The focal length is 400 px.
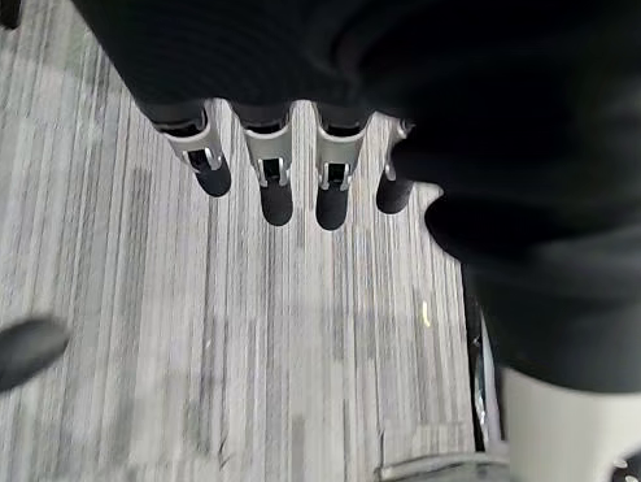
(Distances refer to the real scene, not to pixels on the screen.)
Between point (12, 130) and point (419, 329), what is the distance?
83.3cm

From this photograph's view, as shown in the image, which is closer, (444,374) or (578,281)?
(578,281)

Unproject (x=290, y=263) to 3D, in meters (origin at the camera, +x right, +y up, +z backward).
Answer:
(-0.059, -0.043, -0.763)

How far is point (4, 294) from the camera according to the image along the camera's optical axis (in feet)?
1.57

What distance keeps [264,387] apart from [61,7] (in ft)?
2.14

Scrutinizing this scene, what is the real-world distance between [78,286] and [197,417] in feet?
0.83

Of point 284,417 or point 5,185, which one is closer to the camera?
point 5,185

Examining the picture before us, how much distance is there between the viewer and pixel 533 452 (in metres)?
0.09

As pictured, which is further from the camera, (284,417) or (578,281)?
(284,417)

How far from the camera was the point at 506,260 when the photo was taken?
0.07 meters

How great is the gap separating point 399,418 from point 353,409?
13.2cm

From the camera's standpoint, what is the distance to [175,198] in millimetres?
653

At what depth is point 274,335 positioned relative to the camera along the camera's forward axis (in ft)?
2.31

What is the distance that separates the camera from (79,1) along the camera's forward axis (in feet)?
0.21

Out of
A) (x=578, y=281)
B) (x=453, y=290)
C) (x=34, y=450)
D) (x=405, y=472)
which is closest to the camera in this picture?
(x=578, y=281)

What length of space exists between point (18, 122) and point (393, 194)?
56.4 centimetres

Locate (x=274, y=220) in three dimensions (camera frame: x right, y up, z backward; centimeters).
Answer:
(-2.3, 1.0, -19.9)

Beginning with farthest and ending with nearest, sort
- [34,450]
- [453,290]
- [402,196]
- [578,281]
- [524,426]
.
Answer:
[453,290] > [34,450] > [402,196] > [524,426] > [578,281]

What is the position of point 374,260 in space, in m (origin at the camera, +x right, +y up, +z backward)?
(0.119, -0.045, -0.906)

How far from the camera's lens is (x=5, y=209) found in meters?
0.50

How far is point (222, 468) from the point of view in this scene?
59.0 cm

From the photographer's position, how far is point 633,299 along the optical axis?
2.51 inches

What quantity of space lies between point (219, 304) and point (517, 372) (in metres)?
0.61
